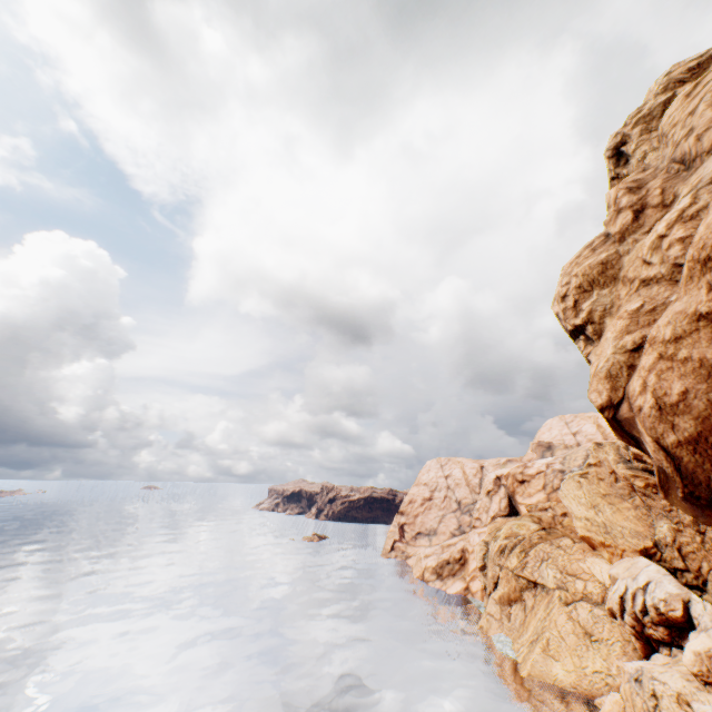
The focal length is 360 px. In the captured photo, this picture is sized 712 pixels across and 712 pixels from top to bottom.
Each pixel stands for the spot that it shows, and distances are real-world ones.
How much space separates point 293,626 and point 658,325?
6425 cm

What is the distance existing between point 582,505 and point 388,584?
42.5 meters

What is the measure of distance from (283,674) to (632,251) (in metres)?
53.4

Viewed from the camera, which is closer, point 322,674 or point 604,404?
point 604,404

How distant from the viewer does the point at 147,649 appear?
46.1 meters

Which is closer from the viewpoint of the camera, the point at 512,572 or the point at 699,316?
the point at 699,316

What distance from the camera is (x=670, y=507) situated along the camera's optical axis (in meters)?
40.3

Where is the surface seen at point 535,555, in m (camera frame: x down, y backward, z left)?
(31.83, -56.75, -28.64)

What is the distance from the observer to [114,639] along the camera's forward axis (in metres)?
48.3

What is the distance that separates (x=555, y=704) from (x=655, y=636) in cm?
1292

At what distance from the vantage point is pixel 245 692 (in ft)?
124

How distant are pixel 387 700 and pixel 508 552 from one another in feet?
105

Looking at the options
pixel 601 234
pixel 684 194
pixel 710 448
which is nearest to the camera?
pixel 710 448

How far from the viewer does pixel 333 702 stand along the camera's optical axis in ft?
121

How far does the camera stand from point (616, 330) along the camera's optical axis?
353 inches

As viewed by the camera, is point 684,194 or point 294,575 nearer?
point 684,194

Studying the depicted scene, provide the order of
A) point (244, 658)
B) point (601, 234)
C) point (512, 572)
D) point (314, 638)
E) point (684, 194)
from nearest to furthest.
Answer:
point (684, 194) < point (601, 234) < point (244, 658) < point (314, 638) < point (512, 572)

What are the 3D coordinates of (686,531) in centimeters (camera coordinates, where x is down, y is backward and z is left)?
(1923, -3906, -3632)

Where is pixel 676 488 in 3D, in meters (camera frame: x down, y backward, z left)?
(2.65, -7.09, -6.39)

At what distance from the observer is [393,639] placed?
5103cm

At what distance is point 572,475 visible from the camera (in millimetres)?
58781

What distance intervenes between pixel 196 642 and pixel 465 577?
50776mm

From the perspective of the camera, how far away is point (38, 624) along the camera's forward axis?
51.8 metres
